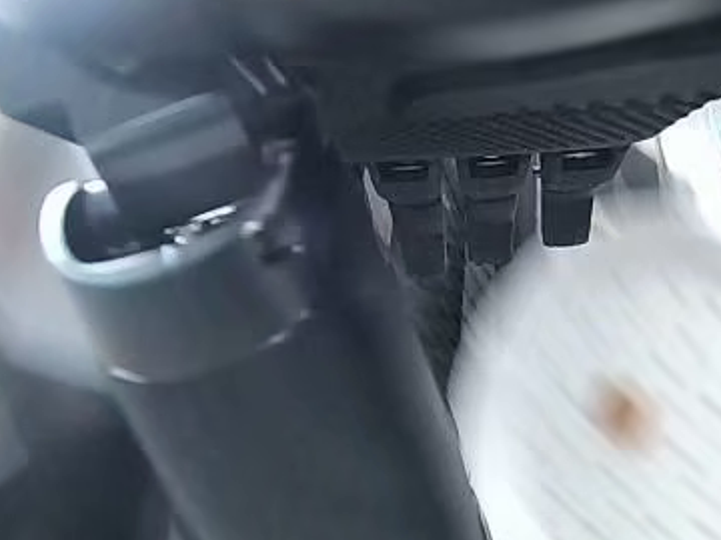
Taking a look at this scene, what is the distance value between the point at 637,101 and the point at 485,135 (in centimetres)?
1.7

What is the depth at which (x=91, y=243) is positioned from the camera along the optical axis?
65 millimetres

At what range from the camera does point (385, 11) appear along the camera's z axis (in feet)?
0.164

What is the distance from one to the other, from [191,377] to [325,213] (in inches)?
0.86

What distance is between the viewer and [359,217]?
0.069m

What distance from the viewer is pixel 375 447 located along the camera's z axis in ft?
0.232

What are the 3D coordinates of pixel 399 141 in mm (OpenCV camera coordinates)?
(5, -15, 69)

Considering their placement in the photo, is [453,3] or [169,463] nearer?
[453,3]

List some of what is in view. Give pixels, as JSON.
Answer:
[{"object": "white plate", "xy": [639, 445]}]

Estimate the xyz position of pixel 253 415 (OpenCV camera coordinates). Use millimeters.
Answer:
(-12, 16, 66)

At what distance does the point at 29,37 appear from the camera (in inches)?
2.22

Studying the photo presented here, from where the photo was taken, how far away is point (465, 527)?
85 mm

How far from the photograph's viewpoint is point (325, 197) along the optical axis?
0.064m

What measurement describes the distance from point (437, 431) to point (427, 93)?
0.043m

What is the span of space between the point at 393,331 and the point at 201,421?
0.023 m

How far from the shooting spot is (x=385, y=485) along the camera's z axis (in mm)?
73
